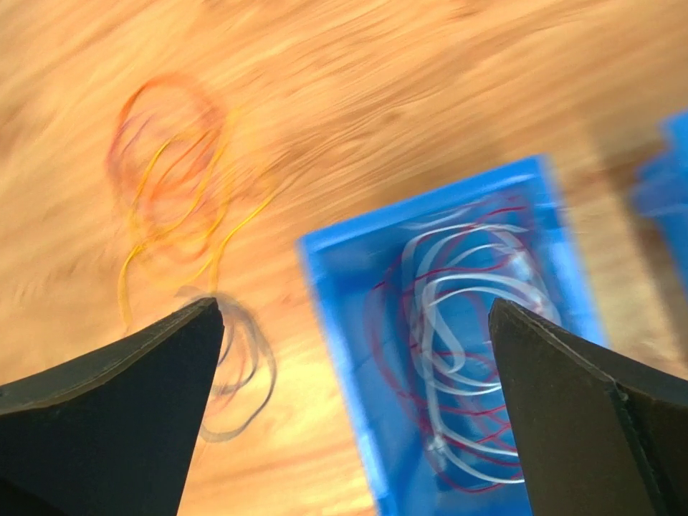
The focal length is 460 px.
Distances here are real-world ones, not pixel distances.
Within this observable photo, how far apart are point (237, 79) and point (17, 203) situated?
0.962 ft

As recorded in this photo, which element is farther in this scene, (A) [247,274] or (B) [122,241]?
(B) [122,241]

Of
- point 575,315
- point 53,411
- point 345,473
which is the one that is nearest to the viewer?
point 53,411

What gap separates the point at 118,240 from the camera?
47.2 centimetres

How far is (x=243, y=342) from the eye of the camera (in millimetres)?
429

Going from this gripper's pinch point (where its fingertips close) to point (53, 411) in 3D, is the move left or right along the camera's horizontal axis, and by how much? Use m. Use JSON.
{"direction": "left", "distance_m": 0.047}

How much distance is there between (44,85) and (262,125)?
0.270m

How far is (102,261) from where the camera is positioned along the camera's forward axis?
47.8cm

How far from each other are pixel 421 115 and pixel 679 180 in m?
0.196

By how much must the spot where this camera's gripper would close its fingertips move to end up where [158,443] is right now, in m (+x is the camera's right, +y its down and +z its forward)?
(-0.045, 0.025, -0.045)

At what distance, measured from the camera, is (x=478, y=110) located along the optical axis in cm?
36.5

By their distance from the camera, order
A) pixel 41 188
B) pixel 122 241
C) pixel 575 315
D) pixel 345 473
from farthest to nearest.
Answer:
pixel 41 188, pixel 122 241, pixel 345 473, pixel 575 315

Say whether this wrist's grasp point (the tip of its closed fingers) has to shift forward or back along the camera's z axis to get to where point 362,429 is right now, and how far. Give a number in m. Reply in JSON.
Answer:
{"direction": "forward", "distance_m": 0.128}

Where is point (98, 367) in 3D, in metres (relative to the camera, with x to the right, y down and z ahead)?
(-0.048, 0.021, 0.092)

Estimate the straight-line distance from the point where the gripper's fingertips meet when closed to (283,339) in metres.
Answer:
0.280

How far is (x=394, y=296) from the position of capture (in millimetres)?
378

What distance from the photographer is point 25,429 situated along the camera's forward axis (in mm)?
64

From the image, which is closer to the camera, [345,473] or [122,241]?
[345,473]

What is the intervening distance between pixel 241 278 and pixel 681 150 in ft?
1.122

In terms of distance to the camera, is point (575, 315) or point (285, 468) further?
point (285, 468)

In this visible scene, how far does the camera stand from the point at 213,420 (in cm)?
43.9

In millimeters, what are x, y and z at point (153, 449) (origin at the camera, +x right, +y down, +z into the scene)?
(-42, 42, 102)

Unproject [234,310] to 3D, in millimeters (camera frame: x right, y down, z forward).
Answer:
(-101, 49, 432)

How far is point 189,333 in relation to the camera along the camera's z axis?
0.405ft

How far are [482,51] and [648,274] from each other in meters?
0.211

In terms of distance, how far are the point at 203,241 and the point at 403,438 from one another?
25.4 centimetres

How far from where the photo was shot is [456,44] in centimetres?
37.0
